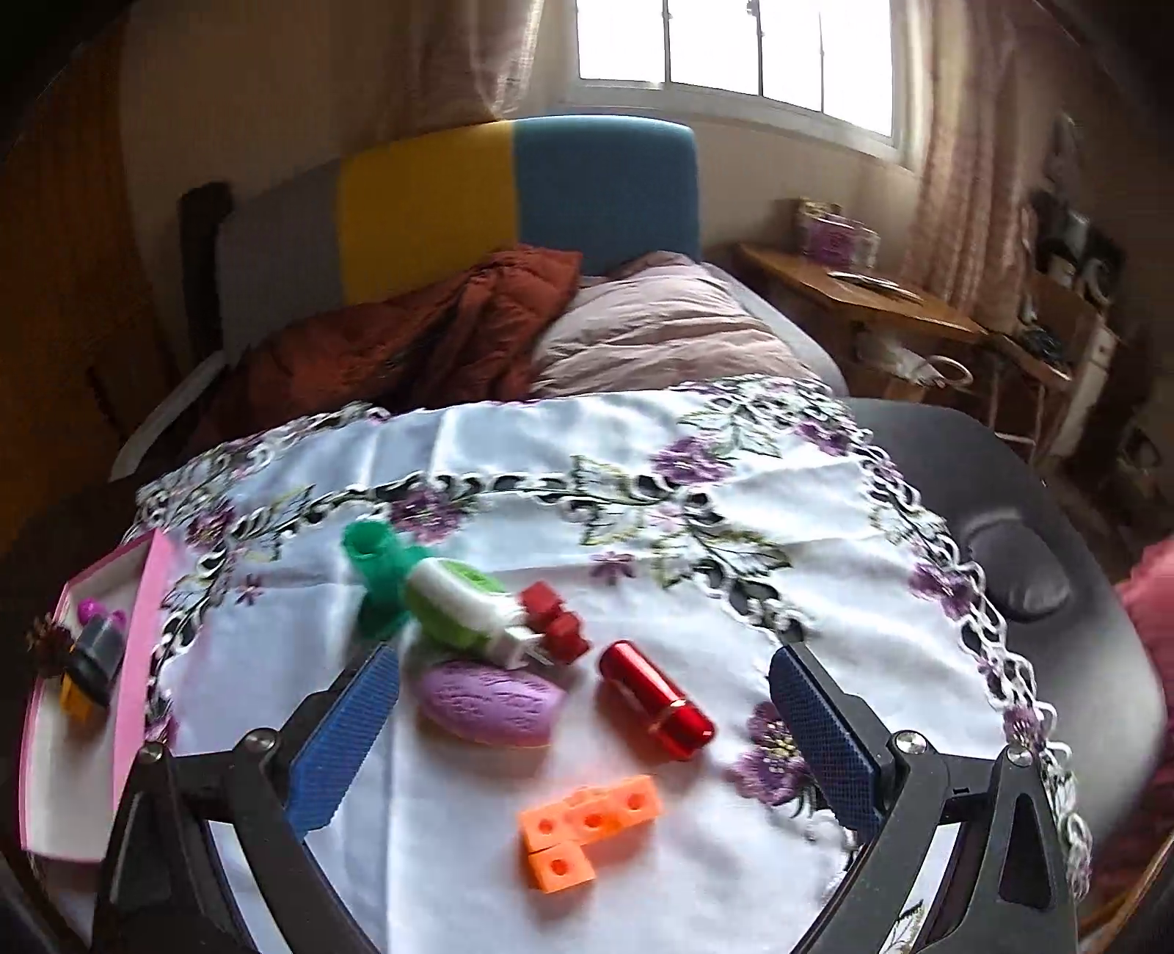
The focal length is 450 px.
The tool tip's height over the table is 4 in.
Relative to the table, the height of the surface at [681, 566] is 0 in.
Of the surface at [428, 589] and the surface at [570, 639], the surface at [428, 589] is higher.
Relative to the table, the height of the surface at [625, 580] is 0 in.
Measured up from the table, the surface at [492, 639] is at 1 in.
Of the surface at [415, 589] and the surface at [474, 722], the surface at [415, 589] is higher.
